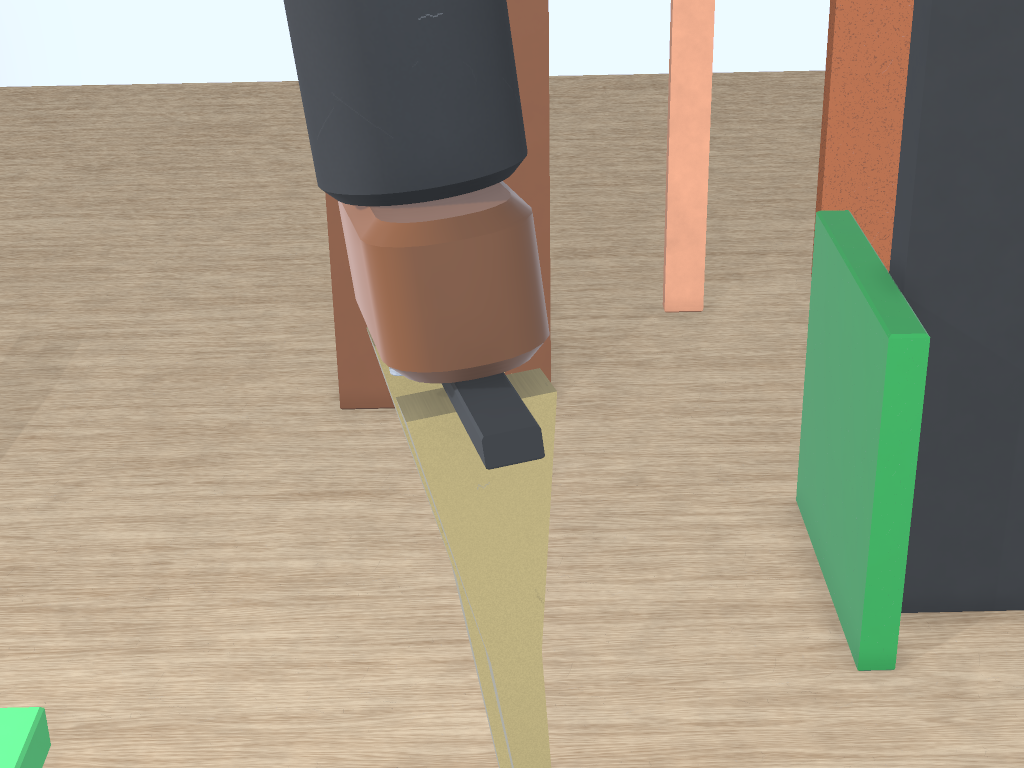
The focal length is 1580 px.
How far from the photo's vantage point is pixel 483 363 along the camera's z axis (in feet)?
0.932

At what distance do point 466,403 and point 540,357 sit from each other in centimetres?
261.1

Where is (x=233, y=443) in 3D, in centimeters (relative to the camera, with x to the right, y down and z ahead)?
(-49.5, 10.6, 281.3)

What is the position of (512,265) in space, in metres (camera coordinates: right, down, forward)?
(0.000, -0.021, 0.282)

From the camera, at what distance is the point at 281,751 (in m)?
2.032

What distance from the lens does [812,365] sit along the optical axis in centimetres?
242.9

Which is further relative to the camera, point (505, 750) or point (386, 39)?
point (505, 750)

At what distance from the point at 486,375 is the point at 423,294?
20mm

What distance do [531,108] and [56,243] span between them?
61.35 inches

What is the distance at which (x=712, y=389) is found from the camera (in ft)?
9.782

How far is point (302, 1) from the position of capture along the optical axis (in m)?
0.285

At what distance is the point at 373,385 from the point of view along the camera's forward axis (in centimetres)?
290.5

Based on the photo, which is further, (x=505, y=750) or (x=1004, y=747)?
(x=1004, y=747)

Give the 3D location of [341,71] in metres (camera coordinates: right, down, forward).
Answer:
(-0.031, -0.056, 0.285)

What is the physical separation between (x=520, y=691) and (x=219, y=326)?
304.0 centimetres

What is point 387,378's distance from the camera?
339 mm

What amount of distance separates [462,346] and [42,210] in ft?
12.824

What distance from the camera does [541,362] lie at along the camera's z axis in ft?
9.484

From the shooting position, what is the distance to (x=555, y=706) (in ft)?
6.915

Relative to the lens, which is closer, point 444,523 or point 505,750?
point 444,523

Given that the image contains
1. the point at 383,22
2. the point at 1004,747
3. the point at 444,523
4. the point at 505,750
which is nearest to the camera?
the point at 383,22

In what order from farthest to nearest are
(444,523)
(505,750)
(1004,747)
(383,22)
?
(1004,747)
(505,750)
(444,523)
(383,22)

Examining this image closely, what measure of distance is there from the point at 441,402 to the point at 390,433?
2.551 meters
